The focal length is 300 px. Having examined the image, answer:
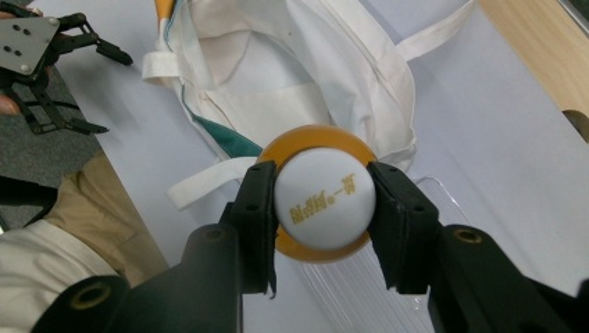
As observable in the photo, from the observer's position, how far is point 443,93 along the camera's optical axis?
1.189 feet

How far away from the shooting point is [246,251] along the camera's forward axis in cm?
7.5

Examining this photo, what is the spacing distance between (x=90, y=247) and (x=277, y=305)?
301 mm

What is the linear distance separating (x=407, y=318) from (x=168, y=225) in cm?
30.8

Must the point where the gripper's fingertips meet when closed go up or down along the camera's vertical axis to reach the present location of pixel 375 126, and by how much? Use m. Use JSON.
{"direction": "up", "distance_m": 0.047}

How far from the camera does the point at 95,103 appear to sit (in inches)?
15.61

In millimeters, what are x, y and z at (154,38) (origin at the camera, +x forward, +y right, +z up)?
(396, -184, 169)

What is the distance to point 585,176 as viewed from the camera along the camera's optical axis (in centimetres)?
34.4

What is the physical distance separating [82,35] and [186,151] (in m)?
0.172

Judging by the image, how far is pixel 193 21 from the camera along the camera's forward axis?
321 mm

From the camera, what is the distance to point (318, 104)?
368mm

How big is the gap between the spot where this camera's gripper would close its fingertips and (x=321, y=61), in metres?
0.202

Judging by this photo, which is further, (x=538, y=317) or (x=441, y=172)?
(x=441, y=172)

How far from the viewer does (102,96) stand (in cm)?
39.6

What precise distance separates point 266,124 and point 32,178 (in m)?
1.157

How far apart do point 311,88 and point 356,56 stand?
0.074m

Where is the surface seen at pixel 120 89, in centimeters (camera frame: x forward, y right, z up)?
(39.5, -22.9, 10.1)

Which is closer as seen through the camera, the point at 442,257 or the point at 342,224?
the point at 442,257

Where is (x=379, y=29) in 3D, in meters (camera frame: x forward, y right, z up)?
(0.331, 0.095, 0.150)

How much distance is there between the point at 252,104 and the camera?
1.204 ft

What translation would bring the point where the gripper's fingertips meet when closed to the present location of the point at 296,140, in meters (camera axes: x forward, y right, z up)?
(0.005, -0.008, 0.016)

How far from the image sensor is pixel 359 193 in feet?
0.288

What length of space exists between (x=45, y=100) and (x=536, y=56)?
1.897 ft

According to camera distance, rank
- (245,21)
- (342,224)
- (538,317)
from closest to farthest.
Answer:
(538,317), (342,224), (245,21)

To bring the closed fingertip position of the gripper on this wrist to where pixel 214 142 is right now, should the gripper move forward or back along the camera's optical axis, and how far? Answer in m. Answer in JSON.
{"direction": "forward", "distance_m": 0.212}

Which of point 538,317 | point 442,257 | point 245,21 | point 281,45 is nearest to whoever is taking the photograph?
point 538,317

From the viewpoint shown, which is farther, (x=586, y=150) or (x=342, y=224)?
(x=586, y=150)
